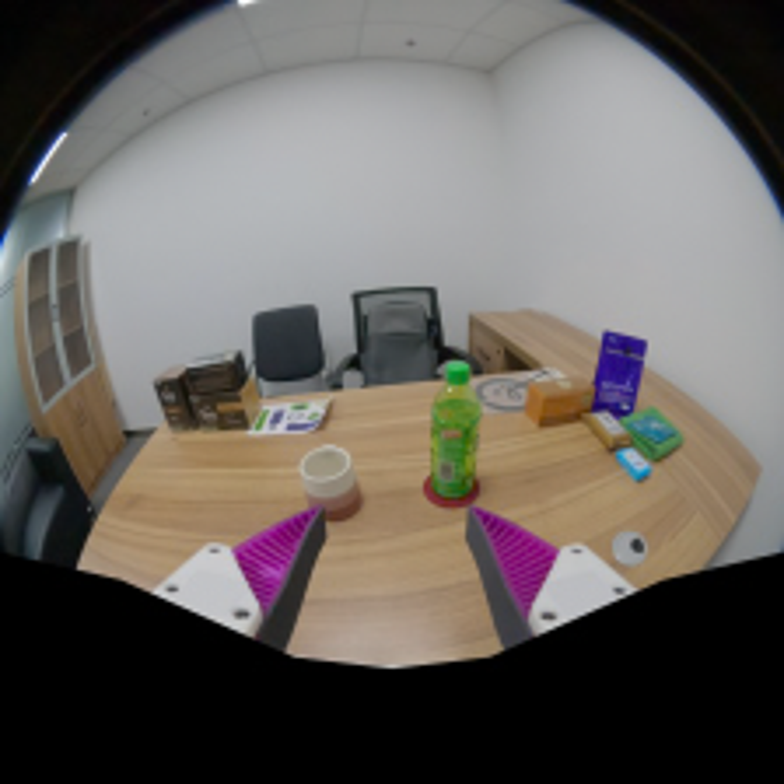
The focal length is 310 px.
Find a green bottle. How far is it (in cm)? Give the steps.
Location: (456, 411)
Edge pixels: (432, 430), (477, 430)
Span in pixels = 477 - 432 = 45 px
Real span ≈ 5.7 cm
Depth = focal length × real span / span in pixels = 310 × 5.7 / 45 = 39.3 cm
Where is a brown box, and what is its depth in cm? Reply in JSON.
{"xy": [558, 400], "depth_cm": 54.9}
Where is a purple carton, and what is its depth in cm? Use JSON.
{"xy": [621, 358], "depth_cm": 53.5}
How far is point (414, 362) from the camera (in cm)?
135.9
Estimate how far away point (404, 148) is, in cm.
138.3
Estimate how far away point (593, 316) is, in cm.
114.3
